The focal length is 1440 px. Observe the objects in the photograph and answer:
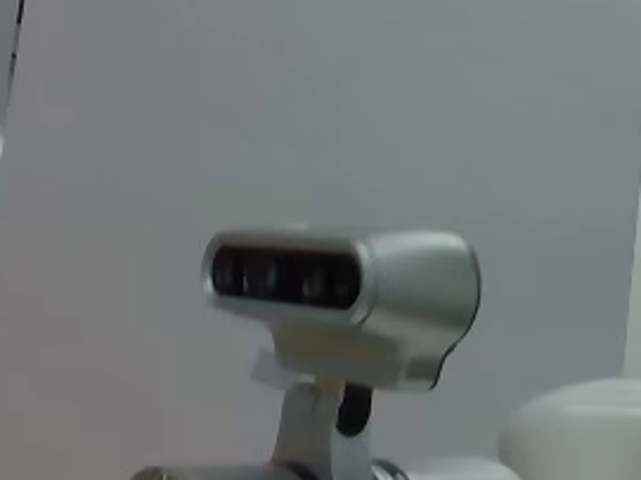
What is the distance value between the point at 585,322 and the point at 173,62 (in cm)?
29.8

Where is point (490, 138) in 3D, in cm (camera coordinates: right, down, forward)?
(10.2, -6.1, 85.5)

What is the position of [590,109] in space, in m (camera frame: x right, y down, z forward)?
(0.160, -0.077, 0.845)

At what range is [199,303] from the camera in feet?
2.90

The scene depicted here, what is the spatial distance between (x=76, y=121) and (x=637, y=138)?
34.4 centimetres

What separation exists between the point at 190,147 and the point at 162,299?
94mm

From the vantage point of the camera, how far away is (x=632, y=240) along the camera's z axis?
2.748 feet

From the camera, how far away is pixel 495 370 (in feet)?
2.78

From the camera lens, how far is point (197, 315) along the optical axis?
883 millimetres

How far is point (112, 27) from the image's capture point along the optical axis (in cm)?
90.3

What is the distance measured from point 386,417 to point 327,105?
0.627ft

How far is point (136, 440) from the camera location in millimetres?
885

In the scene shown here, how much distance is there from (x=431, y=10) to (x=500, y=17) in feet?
0.14

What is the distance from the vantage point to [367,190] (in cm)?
86.7

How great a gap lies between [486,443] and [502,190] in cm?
14.8

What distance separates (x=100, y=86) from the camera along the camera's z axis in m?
0.90

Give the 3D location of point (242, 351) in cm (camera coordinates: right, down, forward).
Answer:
(-4.7, 6.7, 87.6)

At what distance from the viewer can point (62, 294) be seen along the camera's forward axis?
898 millimetres
